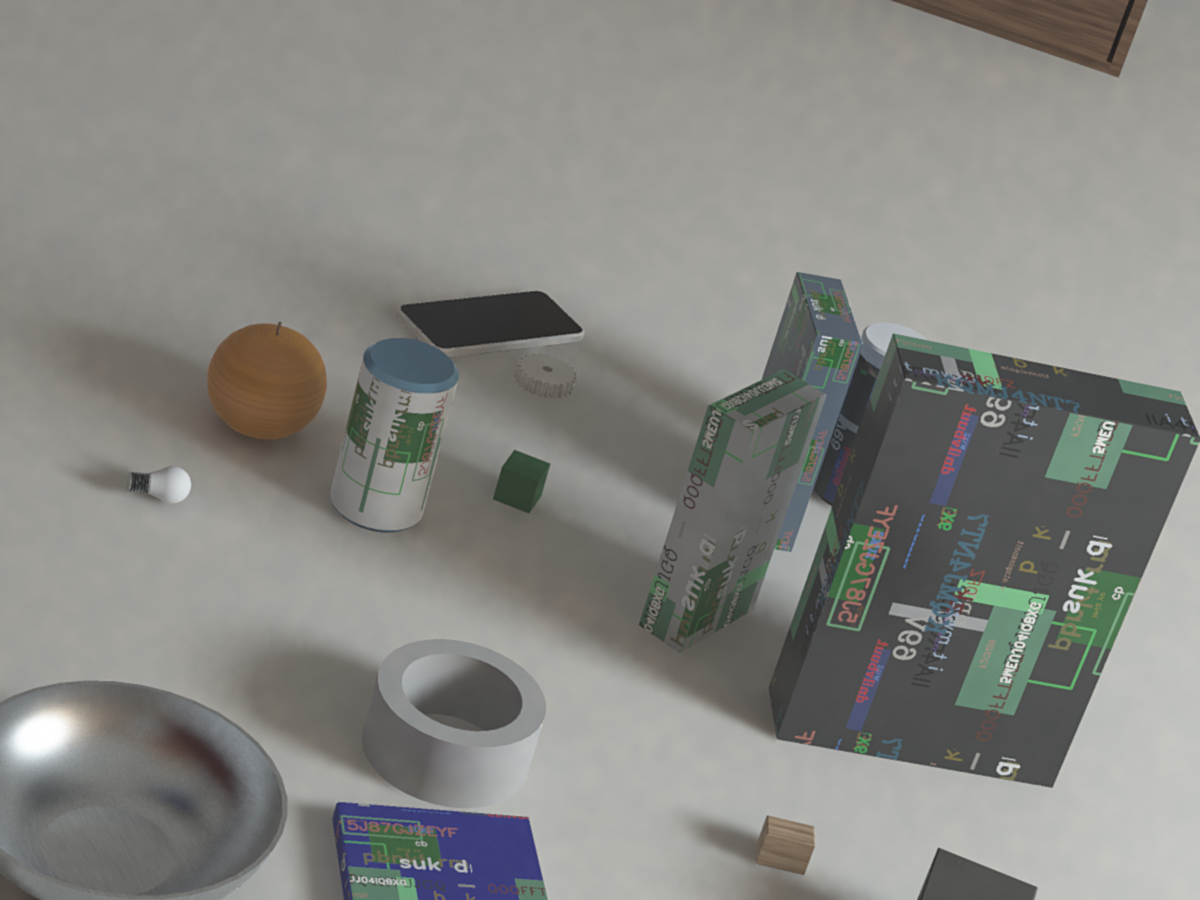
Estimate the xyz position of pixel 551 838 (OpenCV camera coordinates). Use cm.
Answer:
(-2.9, 23.5, 171.6)

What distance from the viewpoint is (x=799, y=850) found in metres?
1.74

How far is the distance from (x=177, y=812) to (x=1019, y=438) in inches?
21.93

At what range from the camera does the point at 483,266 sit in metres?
2.31

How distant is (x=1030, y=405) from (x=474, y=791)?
412 millimetres

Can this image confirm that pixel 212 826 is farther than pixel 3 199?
No

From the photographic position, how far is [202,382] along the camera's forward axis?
205.5cm

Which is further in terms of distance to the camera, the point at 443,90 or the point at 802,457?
the point at 443,90

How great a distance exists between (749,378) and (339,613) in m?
0.53

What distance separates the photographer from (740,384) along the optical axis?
7.394 ft

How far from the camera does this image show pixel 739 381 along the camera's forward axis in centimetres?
225.7

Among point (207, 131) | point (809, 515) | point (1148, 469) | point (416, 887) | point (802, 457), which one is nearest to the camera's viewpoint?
point (416, 887)

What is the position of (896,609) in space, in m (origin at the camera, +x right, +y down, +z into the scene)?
(0.189, 0.102, 1.807)

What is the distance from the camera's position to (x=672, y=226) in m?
2.46

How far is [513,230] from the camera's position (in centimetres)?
238.1

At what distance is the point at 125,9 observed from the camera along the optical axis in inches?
100.65

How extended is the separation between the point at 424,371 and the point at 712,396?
1.259 ft
